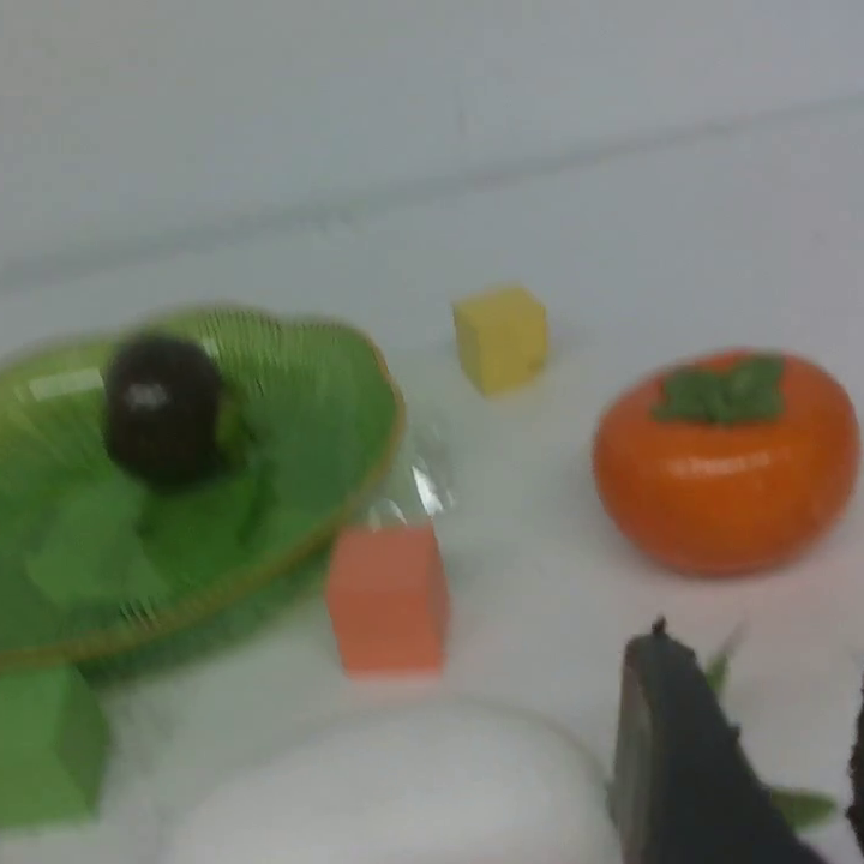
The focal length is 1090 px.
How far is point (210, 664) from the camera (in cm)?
40.5
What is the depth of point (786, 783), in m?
0.312
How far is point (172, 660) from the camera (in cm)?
41.1
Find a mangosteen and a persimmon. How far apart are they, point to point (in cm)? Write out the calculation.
Mangosteen: pixel (172, 412), depth ≈ 46.9 cm
Persimmon: pixel (727, 436), depth ≈ 35.4 cm
Offset in the image plane ≈ 20.0 cm
Depth offset = 46.9 - 35.4 = 11.5 cm
Total distance = √(offset in the image plane² + depth offset²) = √(20.0² + 11.5²) = 23.1 cm
